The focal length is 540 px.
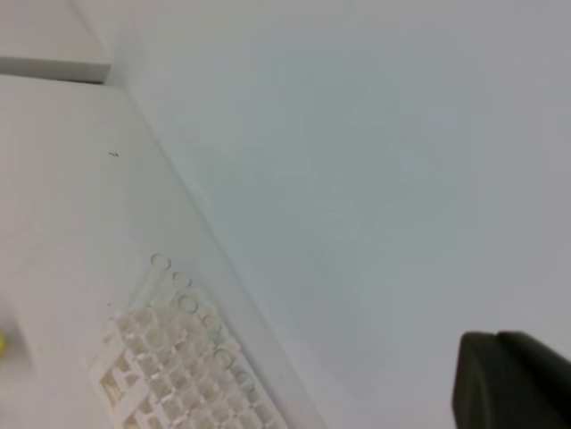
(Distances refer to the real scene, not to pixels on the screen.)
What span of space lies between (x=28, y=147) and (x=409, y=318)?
1.502ft

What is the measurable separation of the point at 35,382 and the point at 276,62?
39.5 centimetres

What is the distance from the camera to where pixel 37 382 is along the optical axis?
0.457m

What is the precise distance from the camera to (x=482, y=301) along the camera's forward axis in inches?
17.98

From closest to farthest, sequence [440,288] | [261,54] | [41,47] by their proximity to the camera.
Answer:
[440,288] < [261,54] < [41,47]

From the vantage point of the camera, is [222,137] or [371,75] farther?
[222,137]

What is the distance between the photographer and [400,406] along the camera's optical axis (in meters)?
0.518

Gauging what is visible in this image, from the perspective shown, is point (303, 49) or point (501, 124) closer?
point (501, 124)

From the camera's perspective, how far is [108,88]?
30.98 inches

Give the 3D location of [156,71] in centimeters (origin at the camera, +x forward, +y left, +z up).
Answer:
(75.5, 16.5, 22.0)

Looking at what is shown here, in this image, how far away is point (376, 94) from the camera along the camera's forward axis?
1.659 ft

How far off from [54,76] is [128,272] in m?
0.354

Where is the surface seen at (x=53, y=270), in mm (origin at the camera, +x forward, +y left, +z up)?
(536, 218, -39)

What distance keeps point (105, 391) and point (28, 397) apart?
60 millimetres

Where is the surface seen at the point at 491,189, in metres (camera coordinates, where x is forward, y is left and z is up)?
(0.441, -0.174, 0.033)

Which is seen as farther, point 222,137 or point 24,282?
point 222,137

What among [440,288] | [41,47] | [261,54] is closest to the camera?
[440,288]

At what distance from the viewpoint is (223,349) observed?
52.6 centimetres

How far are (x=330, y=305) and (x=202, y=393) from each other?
0.174m

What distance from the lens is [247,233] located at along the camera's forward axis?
2.167 feet

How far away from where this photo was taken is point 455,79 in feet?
1.476

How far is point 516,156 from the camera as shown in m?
0.424

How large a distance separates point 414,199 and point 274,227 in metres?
0.187
